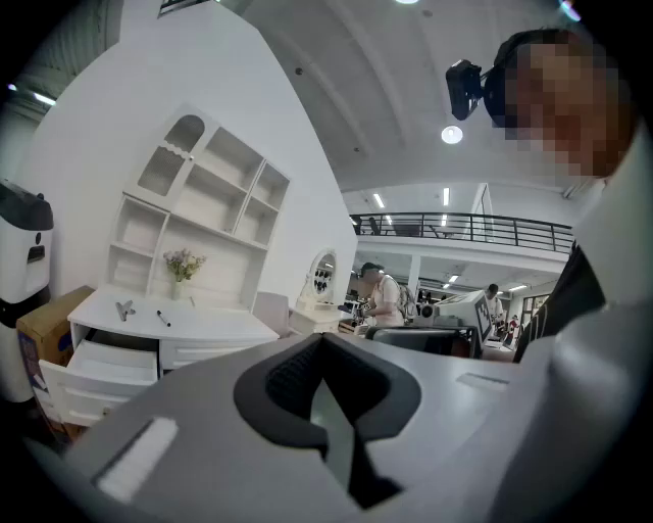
closest to cam between the point at (311,226) and the point at (269,266)?
the point at (269,266)
Depth of the point at (292,201) from the viewer, in m?
1.60 m
Check the photo: how much farther is the point at (422,161) than the point at (270,235), in m?
2.19 m
I'd like the distance from the camera to the point at (317,156). [m]
1.83 m
Please report the distance between the lens and the point at (411,156). [m]
3.39 m
